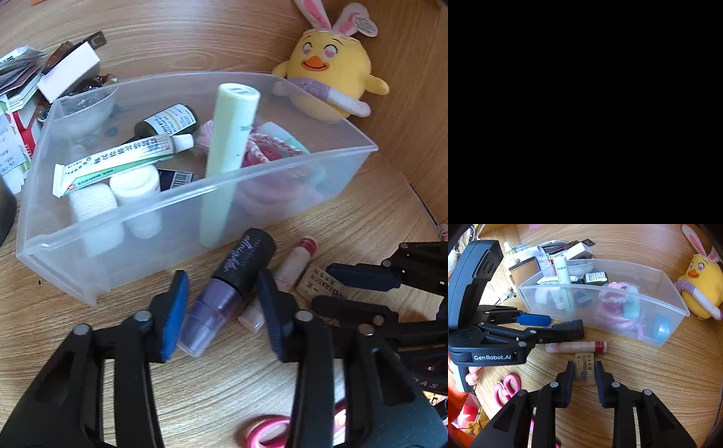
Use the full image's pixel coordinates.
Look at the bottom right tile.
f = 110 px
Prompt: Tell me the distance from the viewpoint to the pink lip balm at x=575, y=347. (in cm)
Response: It's roughly 13.5 cm from the lens.

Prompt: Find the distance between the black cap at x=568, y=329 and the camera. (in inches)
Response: The depth is 5.5 in.

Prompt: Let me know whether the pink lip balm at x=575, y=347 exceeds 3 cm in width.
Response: nope

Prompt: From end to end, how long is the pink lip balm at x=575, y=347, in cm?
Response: I'd say 8.2 cm.

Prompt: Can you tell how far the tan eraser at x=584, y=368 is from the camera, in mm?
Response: 119 mm or so.

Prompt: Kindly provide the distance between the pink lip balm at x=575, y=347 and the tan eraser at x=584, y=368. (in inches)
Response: ~1.2 in

